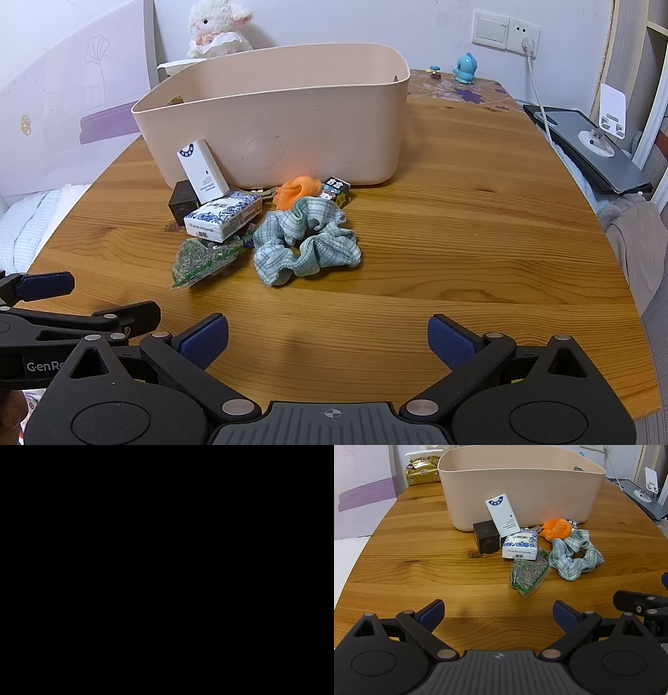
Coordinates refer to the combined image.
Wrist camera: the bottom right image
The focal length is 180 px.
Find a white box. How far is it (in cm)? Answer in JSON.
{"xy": [502, 514], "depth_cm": 24.8}
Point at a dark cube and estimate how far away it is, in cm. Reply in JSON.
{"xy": [486, 536], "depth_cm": 25.6}
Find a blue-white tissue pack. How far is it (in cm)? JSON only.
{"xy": [520, 544], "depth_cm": 23.7}
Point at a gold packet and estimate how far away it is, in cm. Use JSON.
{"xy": [423, 470], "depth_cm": 45.8}
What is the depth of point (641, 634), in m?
0.061
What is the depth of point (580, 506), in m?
0.285
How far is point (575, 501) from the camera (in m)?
0.274
